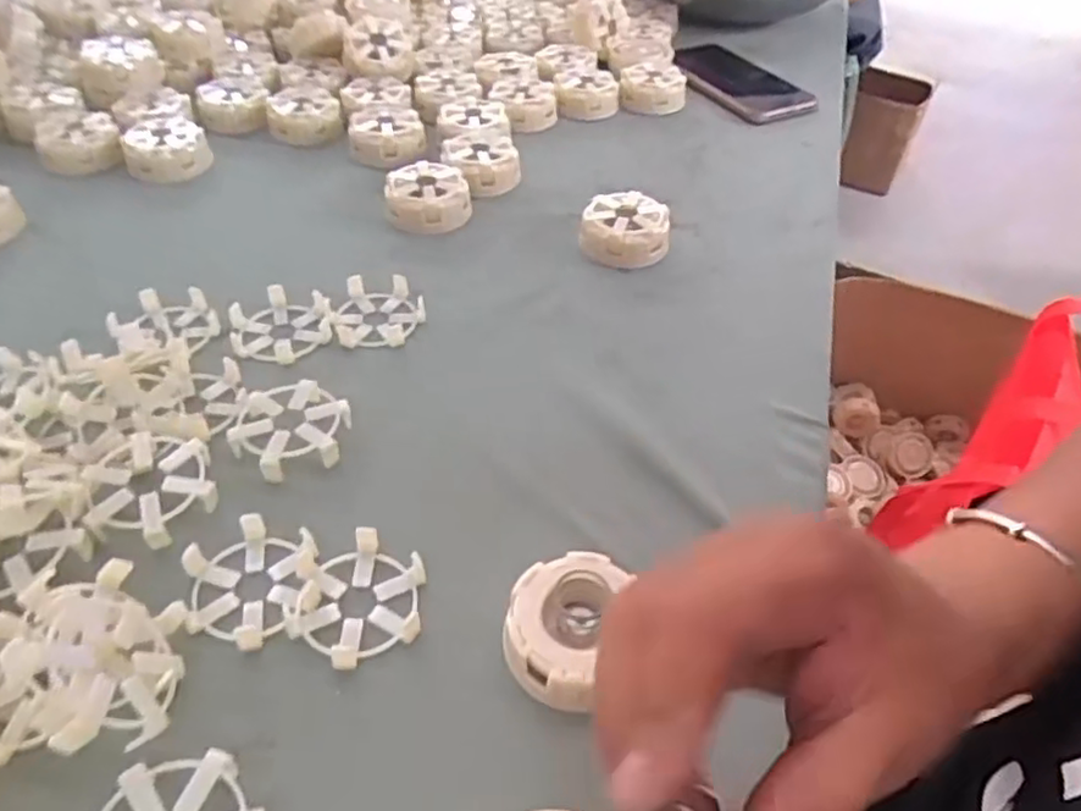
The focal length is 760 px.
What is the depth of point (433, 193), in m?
0.55
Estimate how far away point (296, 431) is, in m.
0.39
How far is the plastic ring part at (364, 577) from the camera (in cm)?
32.9
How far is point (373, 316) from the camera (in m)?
0.47
